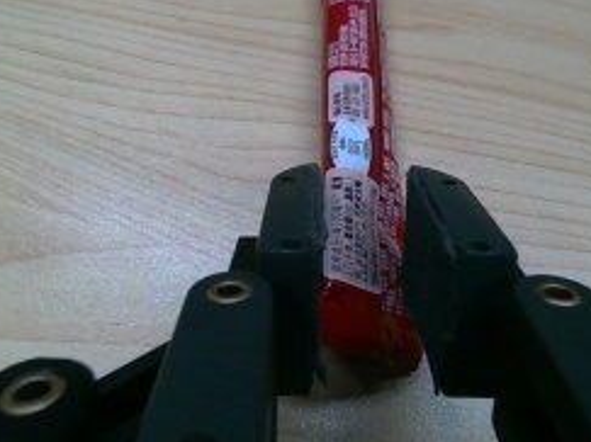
What's the camera's distance to the long red stick packet near (351,59)? 0.133 m.
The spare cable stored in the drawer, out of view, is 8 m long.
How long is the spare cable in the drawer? 8 m
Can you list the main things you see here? Gripper jaws, a red packet, a wood-grain surface
Give me the depth of the spot at pixel (23,292). 0.113 m.
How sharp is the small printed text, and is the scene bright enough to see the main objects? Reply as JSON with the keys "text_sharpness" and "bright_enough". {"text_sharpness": "blurry", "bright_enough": true}
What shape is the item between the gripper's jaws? Long and narrow, like a stick
